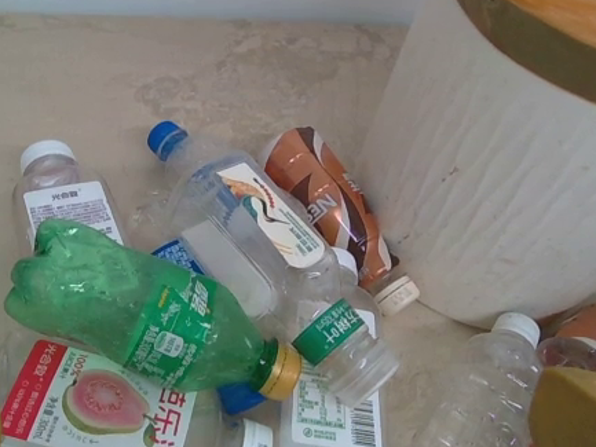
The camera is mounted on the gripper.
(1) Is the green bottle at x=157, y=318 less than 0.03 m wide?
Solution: No
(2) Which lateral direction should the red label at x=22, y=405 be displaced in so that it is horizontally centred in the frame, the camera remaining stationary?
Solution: right
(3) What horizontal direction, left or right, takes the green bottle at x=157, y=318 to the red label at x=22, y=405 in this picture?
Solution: left
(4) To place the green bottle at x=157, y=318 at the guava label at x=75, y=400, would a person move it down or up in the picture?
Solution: down
